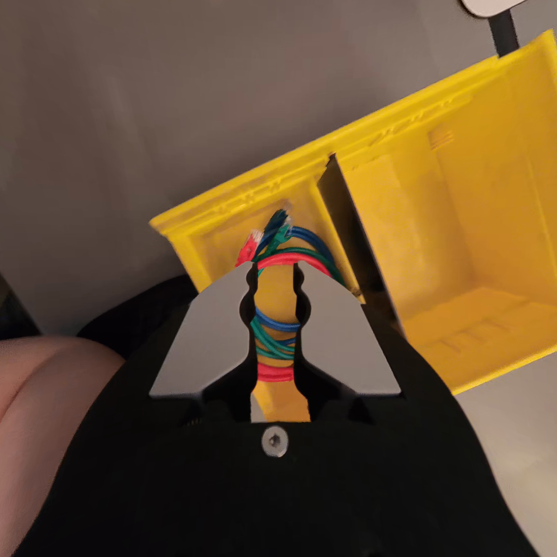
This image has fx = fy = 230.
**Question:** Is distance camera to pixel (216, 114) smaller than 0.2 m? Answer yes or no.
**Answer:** No

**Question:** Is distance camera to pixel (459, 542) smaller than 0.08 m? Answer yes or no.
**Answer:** Yes

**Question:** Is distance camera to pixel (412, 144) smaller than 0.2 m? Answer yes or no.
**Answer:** No

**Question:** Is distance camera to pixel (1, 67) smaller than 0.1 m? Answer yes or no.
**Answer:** No

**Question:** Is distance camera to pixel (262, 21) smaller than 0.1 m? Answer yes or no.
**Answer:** No

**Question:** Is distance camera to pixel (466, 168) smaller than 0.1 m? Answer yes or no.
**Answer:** No

